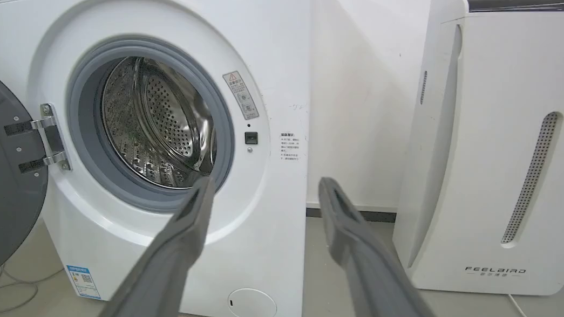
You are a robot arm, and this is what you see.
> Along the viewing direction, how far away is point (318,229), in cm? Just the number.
99.6
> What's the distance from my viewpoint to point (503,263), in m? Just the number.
0.662
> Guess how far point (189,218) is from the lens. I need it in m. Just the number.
0.085
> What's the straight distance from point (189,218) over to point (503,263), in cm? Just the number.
85.0
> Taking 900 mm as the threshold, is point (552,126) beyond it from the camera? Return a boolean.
false
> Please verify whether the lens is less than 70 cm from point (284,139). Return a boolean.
true
